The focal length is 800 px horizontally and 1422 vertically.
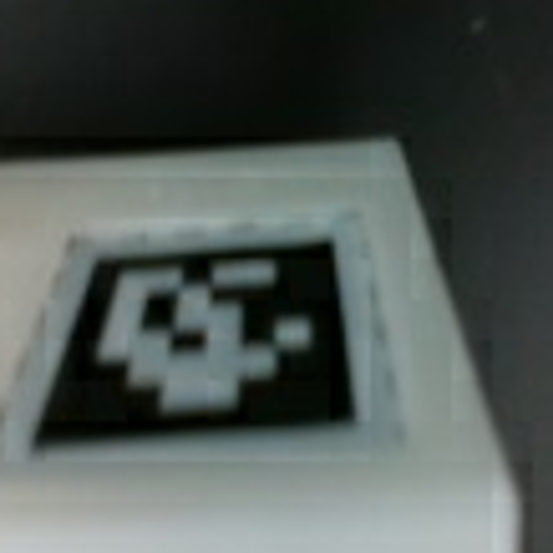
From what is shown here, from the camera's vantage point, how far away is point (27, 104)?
0.367ft

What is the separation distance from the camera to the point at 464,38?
0.360 feet

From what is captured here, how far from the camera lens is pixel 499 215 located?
11.5 centimetres

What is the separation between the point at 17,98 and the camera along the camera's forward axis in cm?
11.2

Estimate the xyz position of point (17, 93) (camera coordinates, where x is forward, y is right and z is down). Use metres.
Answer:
(0.112, -0.036, -0.014)

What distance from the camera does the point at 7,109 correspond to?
0.368 feet

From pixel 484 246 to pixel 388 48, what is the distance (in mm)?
22

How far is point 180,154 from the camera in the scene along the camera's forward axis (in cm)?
11.3

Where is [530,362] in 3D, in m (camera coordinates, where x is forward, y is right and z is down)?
(0.120, 0.038, 0.007)

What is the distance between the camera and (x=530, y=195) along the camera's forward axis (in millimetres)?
115

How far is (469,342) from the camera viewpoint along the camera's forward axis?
0.390 ft

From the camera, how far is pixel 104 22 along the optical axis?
0.11m

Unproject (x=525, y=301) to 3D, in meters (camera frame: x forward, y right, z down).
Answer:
(0.118, 0.037, 0.002)

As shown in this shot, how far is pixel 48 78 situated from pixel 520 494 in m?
0.08

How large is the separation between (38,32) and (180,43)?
19mm
